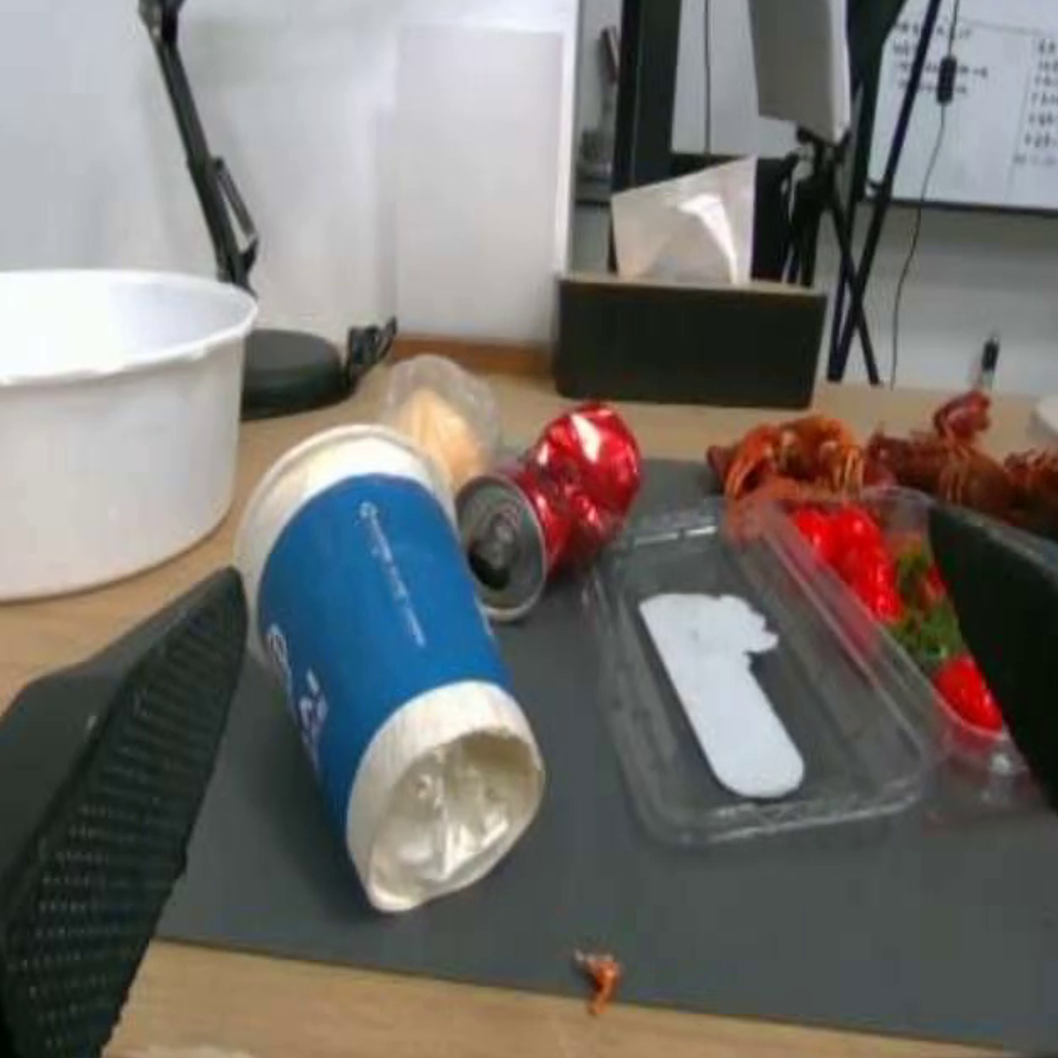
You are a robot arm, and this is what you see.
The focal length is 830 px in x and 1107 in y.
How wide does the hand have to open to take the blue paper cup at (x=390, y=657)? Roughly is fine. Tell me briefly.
My estimate is 0.07 m.
